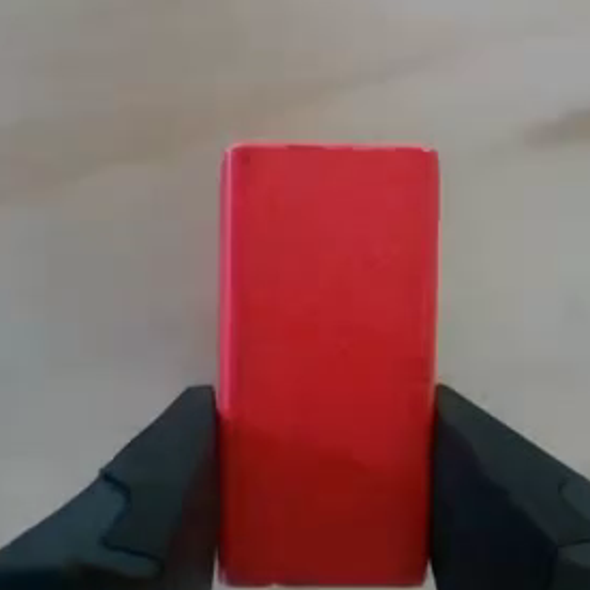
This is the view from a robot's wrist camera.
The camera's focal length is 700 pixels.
At its longest, the red block measures roughly 60 mm.
To grasp the red block, the gripper must open about 29 mm.
